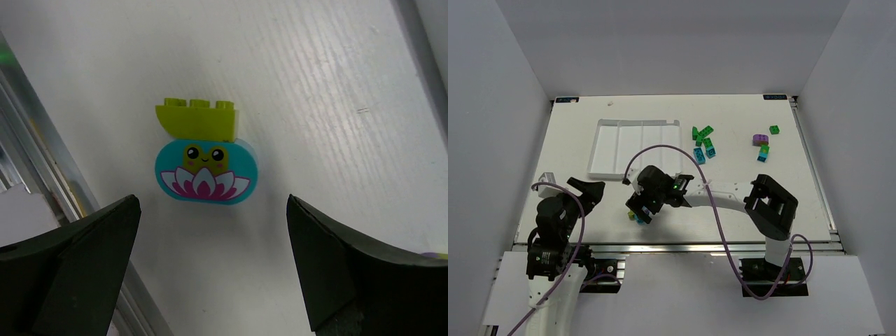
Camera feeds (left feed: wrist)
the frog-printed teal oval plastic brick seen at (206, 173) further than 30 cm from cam no
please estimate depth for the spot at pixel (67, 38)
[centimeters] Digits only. 19.1
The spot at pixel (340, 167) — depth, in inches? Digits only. 7.3
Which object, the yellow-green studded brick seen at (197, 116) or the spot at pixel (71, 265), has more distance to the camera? yellow-green studded brick seen at (197, 116)
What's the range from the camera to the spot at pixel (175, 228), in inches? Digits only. 8.3
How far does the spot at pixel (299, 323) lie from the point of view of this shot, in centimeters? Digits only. 21.5
